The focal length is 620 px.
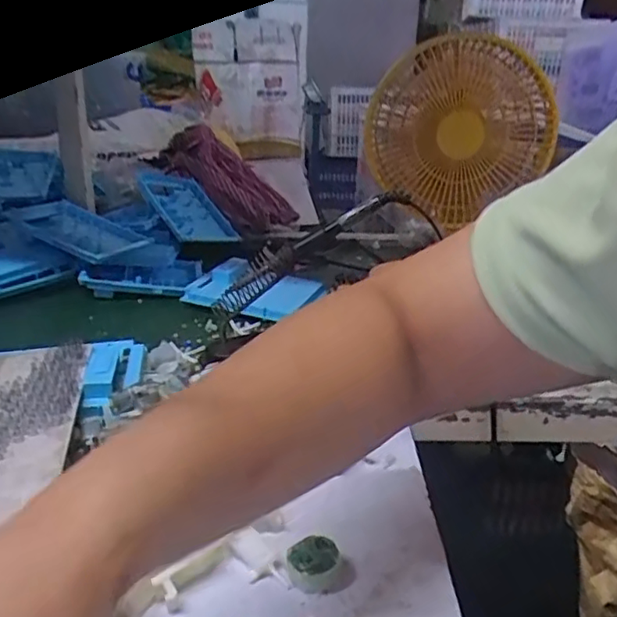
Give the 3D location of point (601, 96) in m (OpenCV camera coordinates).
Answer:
(0.854, -0.617, 1.791)

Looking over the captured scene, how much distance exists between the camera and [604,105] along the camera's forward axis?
1.790 metres

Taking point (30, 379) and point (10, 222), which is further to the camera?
point (10, 222)

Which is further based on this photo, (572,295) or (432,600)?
(432,600)

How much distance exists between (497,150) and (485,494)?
0.521 m

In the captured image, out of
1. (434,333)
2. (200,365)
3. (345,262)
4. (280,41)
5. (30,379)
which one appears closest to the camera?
(434,333)

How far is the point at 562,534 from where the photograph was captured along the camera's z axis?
1074mm

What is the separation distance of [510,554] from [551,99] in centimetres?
73.5

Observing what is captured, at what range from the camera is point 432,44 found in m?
0.692

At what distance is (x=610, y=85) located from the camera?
5.852 feet

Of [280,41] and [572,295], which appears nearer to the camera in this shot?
[572,295]

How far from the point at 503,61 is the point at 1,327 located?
27.08 inches

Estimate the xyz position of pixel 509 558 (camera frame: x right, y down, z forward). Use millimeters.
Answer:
(340, 423, 1041)

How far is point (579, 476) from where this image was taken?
0.601 m

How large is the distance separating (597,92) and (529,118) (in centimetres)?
127.7

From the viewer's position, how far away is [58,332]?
801mm

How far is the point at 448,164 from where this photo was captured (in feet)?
2.544

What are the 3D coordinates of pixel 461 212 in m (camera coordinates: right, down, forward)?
(0.188, -0.117, 0.752)

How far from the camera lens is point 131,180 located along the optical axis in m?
1.152

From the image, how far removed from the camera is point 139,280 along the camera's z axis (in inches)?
32.61

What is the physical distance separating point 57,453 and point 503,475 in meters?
0.731

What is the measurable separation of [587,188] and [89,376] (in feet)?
1.363

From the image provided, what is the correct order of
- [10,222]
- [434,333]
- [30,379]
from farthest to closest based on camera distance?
[10,222], [30,379], [434,333]
